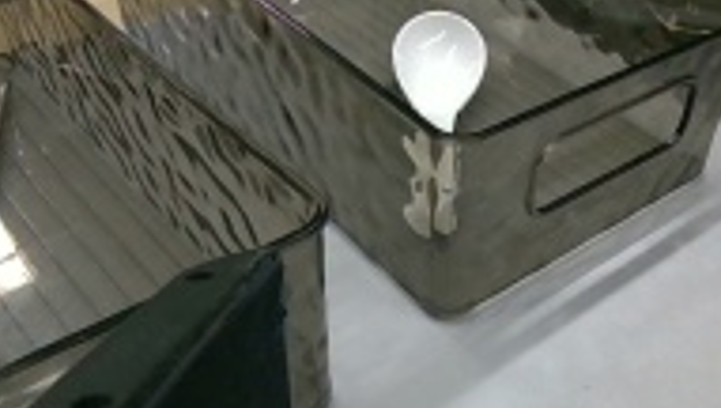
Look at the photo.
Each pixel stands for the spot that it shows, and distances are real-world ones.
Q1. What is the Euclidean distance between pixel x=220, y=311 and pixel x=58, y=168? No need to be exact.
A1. 28 centimetres.

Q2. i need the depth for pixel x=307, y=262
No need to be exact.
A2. 21 centimetres.

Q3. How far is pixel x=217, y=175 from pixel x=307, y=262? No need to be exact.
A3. 6 centimetres.

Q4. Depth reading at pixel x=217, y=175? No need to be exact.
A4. 26 centimetres.

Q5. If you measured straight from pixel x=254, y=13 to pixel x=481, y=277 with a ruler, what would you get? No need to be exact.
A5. 12 centimetres.

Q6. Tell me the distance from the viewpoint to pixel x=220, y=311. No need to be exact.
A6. 9 centimetres.

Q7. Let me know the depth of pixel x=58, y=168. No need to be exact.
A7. 35 centimetres.

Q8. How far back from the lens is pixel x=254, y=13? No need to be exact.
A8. 30 centimetres.

